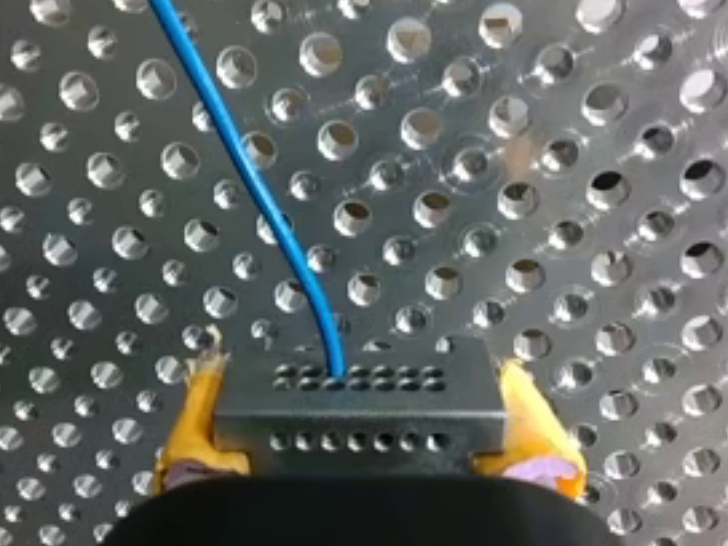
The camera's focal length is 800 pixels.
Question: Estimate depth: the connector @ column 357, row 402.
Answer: Its depth is about 11.5 cm.

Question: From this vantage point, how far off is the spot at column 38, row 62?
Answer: 19.2 cm from the camera.

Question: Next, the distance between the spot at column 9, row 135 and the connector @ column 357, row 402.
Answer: They're about 13.3 cm apart.

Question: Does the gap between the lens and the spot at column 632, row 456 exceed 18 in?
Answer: No

